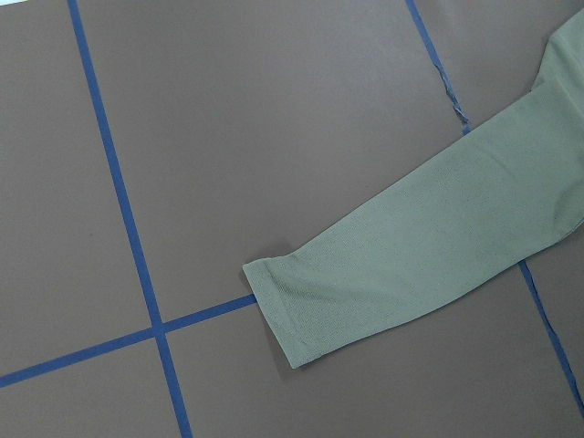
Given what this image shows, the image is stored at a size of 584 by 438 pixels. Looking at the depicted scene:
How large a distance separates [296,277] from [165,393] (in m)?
0.169

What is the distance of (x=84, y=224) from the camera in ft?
1.415

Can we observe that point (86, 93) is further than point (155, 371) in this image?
Yes

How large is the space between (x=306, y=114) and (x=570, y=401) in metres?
0.428

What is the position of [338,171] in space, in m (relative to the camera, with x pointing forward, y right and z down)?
(0.480, 0.053, -0.057)

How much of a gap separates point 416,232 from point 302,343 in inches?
6.93

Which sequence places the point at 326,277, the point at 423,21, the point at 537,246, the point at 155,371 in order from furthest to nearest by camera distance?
the point at 423,21 > the point at 537,246 > the point at 326,277 > the point at 155,371

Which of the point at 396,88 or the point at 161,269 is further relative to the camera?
the point at 396,88

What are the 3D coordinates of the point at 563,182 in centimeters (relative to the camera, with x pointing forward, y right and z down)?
(51.3, 32.8, -4.8)

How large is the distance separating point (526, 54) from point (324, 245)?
1.219ft

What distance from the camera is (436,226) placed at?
0.480 metres

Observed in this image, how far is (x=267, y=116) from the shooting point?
0.483m

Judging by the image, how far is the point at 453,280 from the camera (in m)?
0.468

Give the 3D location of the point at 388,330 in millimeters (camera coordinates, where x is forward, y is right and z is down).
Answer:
(447, 101, 115)

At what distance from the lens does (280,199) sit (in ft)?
1.521

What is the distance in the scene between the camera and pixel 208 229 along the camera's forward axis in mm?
446

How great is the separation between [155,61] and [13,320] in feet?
1.009

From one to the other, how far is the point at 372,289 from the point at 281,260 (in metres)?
0.103

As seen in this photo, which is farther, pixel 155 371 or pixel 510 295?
pixel 510 295

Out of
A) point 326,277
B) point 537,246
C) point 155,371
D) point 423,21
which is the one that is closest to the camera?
point 155,371

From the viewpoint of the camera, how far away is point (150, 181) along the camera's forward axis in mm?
450

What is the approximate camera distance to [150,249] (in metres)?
0.434

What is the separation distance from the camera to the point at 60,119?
45.2 centimetres
